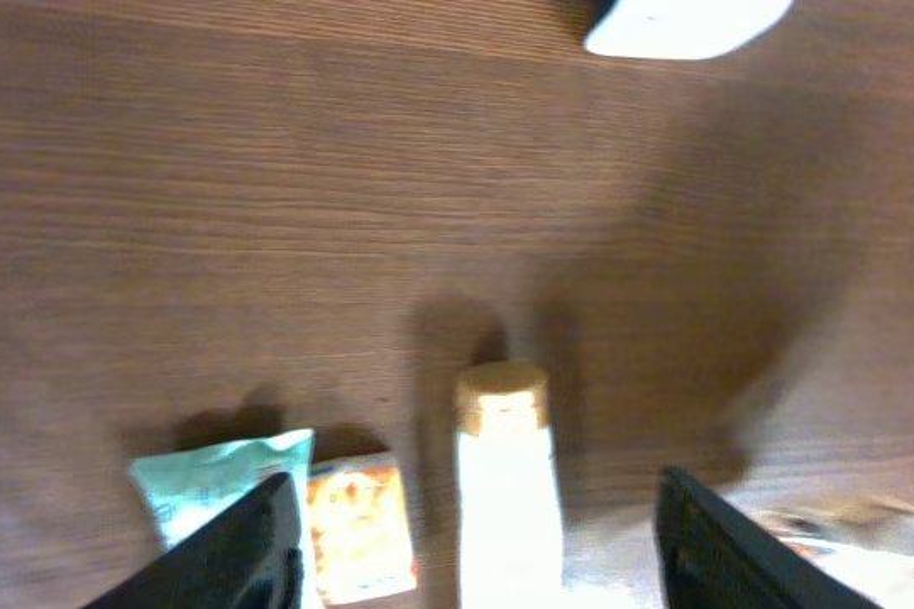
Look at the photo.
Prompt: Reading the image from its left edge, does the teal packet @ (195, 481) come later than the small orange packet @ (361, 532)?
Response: No

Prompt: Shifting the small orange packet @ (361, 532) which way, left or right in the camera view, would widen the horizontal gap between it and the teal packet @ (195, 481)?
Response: Right

